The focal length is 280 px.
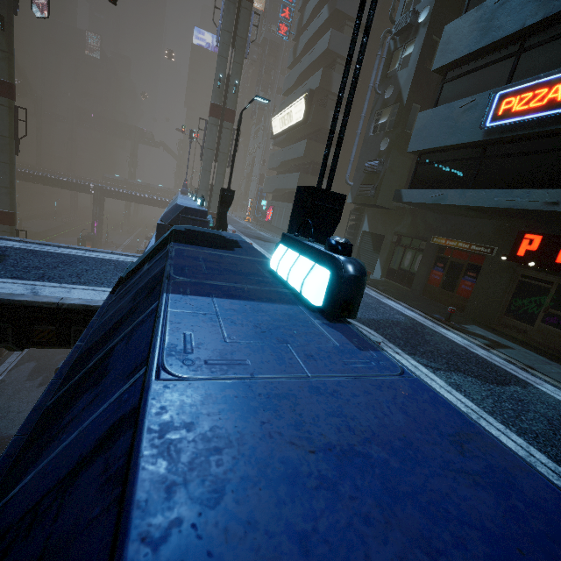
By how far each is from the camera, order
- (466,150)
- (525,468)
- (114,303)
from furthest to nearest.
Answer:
(466,150), (114,303), (525,468)

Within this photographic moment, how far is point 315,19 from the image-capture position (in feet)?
91.9

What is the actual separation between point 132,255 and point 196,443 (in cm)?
1058

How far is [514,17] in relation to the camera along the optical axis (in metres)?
8.27

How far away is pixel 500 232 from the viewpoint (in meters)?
10.8

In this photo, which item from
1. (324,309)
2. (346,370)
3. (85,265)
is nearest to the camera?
(346,370)

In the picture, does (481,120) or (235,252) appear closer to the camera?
(235,252)

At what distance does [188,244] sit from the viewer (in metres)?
3.33

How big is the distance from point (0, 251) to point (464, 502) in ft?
34.7

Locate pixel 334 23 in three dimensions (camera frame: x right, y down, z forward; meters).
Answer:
(4.97, -23.72, 25.86)

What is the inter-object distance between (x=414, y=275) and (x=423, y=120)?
7.22 metres

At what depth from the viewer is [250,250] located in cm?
396

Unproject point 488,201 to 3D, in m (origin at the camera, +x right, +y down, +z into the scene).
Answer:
(6.20, -2.36, 8.36)

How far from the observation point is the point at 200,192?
1009 inches

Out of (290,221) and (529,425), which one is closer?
(290,221)

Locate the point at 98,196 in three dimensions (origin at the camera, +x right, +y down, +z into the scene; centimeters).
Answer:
(-3388, -1559, 5225)

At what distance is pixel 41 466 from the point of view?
1005 mm

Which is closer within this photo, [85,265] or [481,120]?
[85,265]

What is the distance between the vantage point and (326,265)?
1927 mm

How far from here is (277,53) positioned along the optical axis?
49.7m

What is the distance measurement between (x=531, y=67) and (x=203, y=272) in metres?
11.4

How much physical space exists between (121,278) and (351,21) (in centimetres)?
3232

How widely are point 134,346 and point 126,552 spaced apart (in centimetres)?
93
